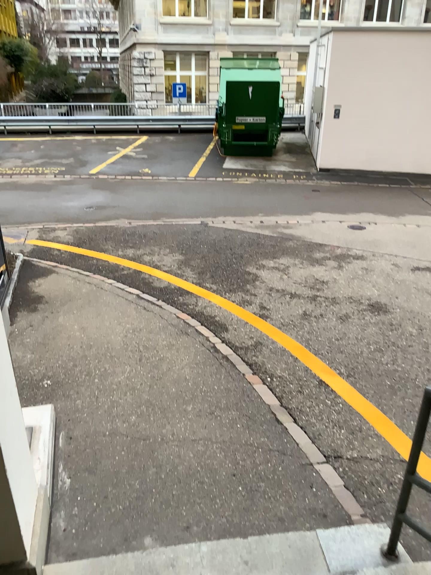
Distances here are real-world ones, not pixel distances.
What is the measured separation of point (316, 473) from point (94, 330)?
2452 millimetres

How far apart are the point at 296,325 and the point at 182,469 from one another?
2.16 metres

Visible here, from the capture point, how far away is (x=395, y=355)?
419 centimetres

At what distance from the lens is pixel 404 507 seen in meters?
2.13

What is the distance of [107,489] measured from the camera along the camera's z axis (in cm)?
273

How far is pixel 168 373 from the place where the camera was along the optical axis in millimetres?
3854

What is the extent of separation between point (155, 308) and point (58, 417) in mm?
1858

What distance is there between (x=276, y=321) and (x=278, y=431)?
1647mm

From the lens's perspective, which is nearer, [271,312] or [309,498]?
[309,498]

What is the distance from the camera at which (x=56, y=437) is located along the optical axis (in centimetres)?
306

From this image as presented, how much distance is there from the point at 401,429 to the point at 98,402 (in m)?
2.14

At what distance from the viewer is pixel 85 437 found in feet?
10.2

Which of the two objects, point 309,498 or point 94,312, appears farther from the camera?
point 94,312

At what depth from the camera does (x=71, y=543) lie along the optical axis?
2.40m

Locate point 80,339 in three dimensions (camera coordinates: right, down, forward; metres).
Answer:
(-1.20, 0.52, 4.29)

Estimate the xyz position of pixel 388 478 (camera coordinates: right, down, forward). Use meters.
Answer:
(1.04, 1.18, 2.85)

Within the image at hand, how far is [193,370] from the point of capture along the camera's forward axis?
12.8ft

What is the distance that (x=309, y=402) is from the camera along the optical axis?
3.56 m

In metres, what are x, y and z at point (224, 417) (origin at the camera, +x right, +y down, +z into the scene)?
(0.07, 0.95, 3.34)

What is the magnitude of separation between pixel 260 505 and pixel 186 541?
457mm
